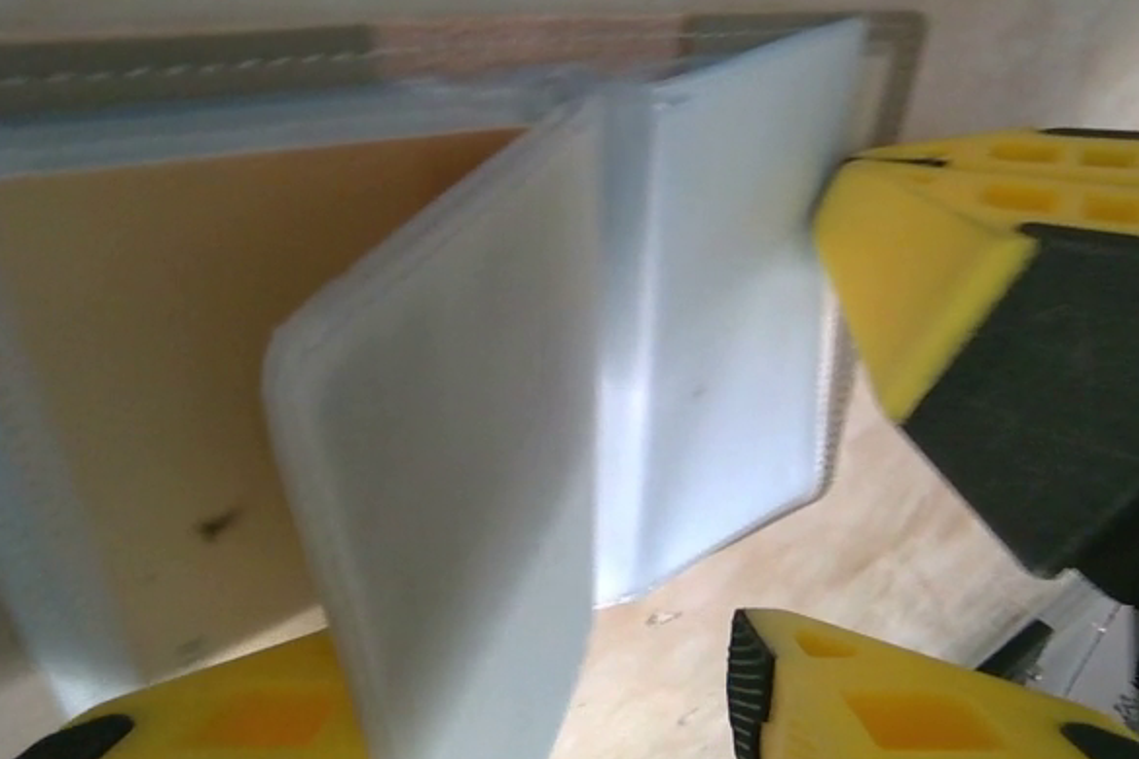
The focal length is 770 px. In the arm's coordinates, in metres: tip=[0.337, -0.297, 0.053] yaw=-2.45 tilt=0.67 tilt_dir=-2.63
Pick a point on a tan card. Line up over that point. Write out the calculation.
Tan card: at (156, 396)
Going straight down, the gripper lands at: (514, 554)
Offset right in the picture ≈ -0.034 m
Offset up in the picture ≈ 0.034 m
Picture right, in the arm's axes = (cos(yaw), sin(yaw)) = (cos(-2.45), sin(-2.45)) = (-0.770, -0.638)
Picture up, in the arm's axes = (-sin(yaw), cos(yaw)) = (0.638, -0.770)
Move = offset right · picture right + offset up · picture up = -0.034 · (-0.770, -0.638) + 0.034 · (0.638, -0.770) = (0.048, -0.004) m
Goal = tip + move = (0.337, -0.297) + (0.048, -0.004) = (0.385, -0.301) m
Length of the move = √(0.048² + (-0.004)²) = 0.048 m
Lined up before moving (within 0.02 m)? 0.048 ≥ 0.02, so no
